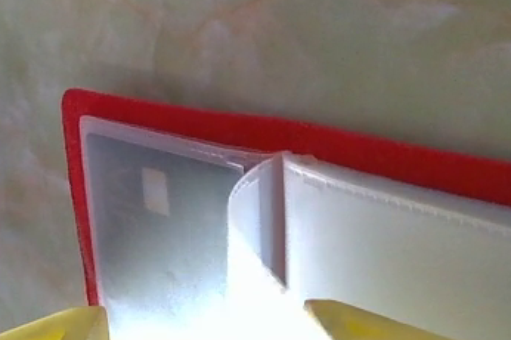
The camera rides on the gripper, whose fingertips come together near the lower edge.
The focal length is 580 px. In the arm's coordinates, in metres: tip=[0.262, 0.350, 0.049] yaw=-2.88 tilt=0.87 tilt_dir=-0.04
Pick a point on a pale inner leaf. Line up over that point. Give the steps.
Pale inner leaf: pixel (458, 252)
Spot straight below the gripper: (310, 274)
Error right in the picture ≈ 0.026 m
Error up in the picture ≈ 0.013 m
Picture right, in the arm's axes = (cos(yaw), sin(yaw)) = (cos(-2.88), sin(-2.88)) = (-0.966, -0.259)
Picture up, in the arm's axes = (-sin(yaw), cos(yaw)) = (0.259, -0.966)
Move = error right * picture right + error up * picture up = 0.026 * (-0.966, -0.259) + 0.013 * (0.259, -0.966) = (-0.022, -0.019) m
Target = tip + move = (0.262, 0.350) + (-0.022, -0.019) = (0.240, 0.331) m
Length of the move = sqrt((-0.022)^2 + (-0.019)^2) = 0.029 m
Lined up to begin with (within 0.02 m)? 0.029 >= 0.02, so no
